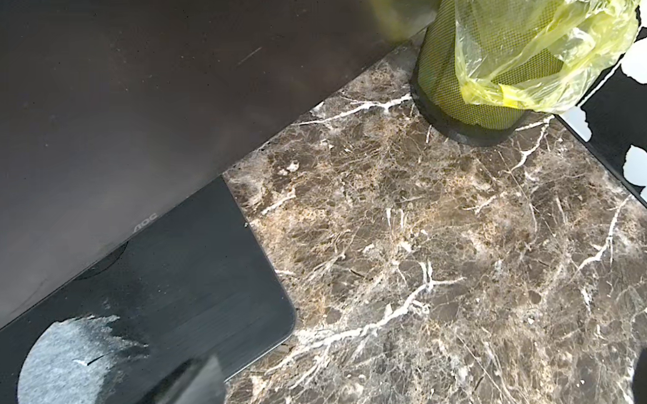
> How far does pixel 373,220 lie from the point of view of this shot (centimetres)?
About 50.6 cm from the camera.
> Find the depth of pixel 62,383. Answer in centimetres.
That's 39.1 cm.
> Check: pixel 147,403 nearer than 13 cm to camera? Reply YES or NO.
YES.
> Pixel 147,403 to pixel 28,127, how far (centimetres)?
It's about 12.9 cm.
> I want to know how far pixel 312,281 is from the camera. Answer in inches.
Somewhere near 18.3 in.
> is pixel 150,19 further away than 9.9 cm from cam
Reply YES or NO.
YES.
